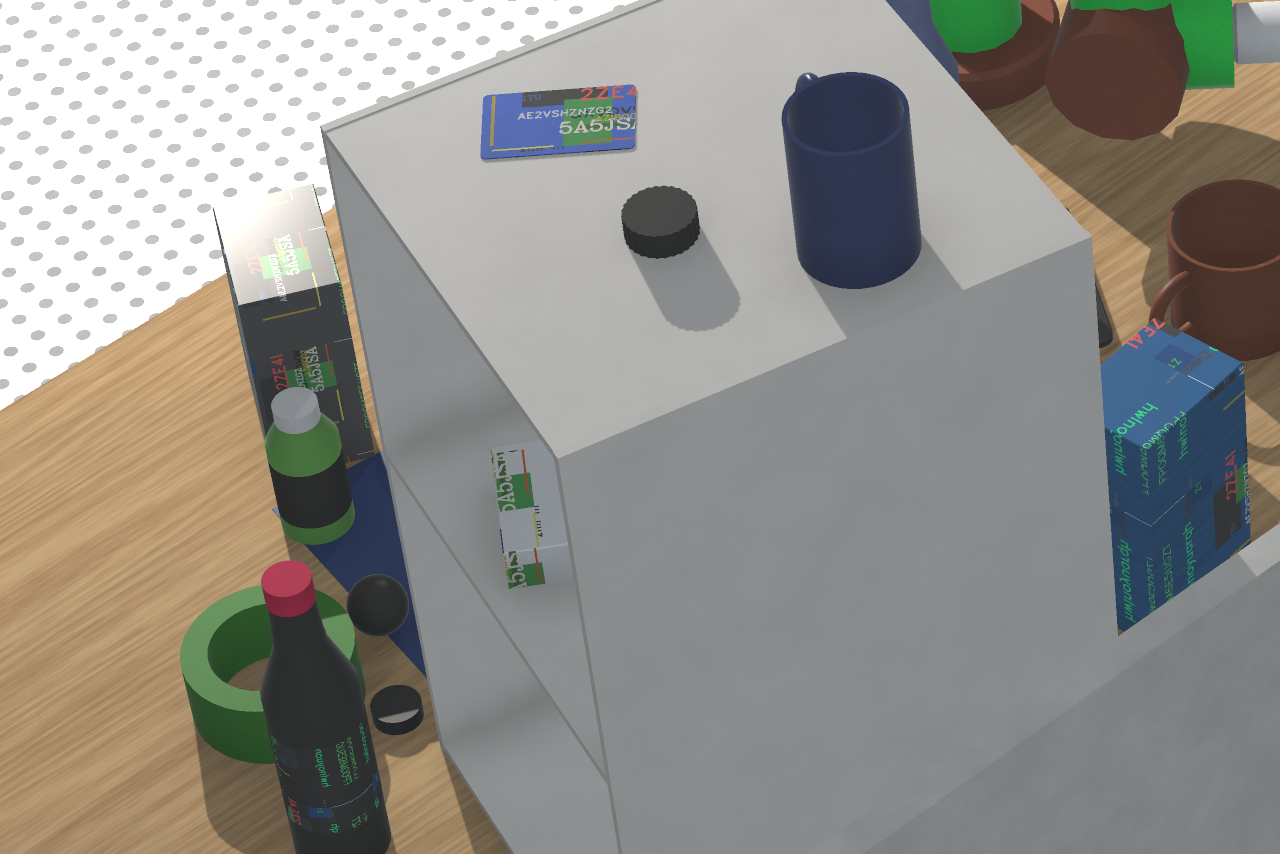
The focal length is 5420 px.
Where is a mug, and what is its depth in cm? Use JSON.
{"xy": [851, 179], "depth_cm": 283.2}
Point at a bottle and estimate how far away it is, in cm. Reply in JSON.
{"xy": [308, 469], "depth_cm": 347.6}
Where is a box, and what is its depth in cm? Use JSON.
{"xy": [1172, 465], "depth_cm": 328.9}
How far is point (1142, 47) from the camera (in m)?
3.604
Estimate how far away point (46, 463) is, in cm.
360.7
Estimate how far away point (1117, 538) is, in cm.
333.4
